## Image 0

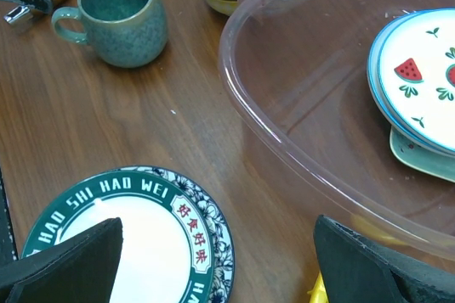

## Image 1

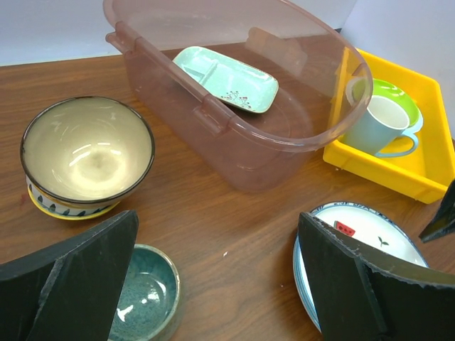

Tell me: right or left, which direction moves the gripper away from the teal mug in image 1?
left
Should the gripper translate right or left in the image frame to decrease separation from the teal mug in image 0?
left
